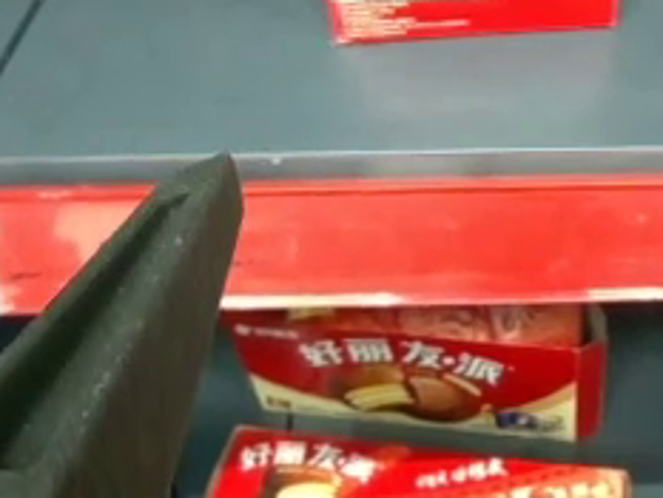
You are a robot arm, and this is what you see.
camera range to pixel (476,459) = 52.5 centimetres
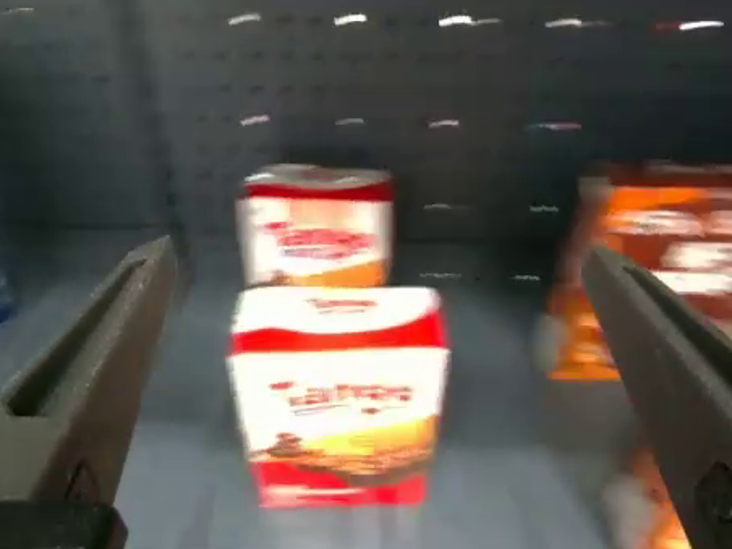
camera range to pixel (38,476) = 6.4 centimetres
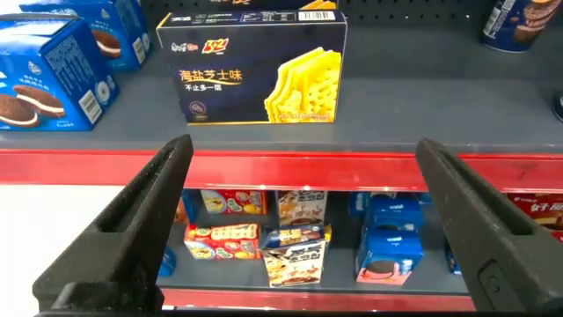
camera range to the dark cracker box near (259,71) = 26.2 centimetres
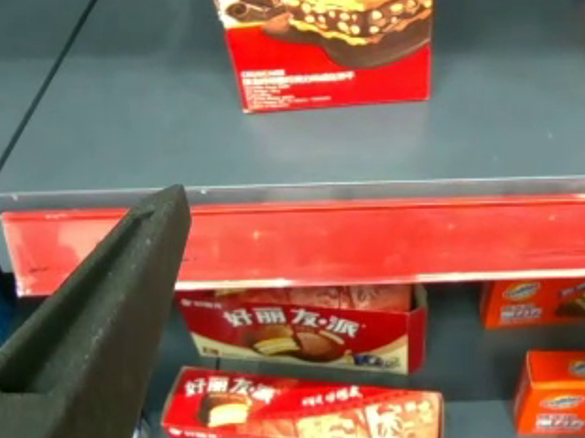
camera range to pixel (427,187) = 26.9 centimetres
